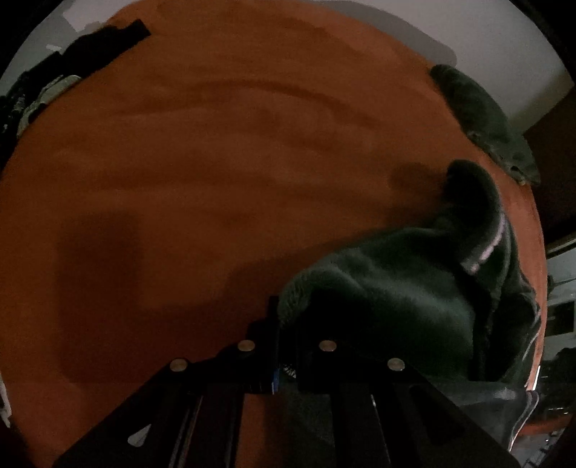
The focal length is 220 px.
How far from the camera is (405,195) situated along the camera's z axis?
0.195 metres

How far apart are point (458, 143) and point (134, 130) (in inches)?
16.66

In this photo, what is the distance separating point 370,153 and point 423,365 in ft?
0.661

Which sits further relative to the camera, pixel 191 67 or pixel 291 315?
pixel 191 67

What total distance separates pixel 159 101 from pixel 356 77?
0.769 ft

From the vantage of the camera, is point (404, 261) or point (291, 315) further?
point (404, 261)

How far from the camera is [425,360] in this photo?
136 millimetres

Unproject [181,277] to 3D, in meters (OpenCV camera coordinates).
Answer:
(-0.074, 0.025, 0.141)

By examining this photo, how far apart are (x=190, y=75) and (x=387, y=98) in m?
0.236

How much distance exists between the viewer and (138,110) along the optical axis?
148 millimetres

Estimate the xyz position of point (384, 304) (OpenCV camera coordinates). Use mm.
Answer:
(72, 46, 147)

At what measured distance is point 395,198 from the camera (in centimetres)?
19.1

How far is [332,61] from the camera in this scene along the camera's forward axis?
0.705 ft

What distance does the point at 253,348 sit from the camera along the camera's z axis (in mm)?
88

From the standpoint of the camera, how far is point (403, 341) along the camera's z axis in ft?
0.460

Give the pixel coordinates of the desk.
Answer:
(216,144)

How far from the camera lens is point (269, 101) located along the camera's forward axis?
0.590 ft

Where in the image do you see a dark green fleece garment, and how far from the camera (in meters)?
(396,288), 0.153 meters
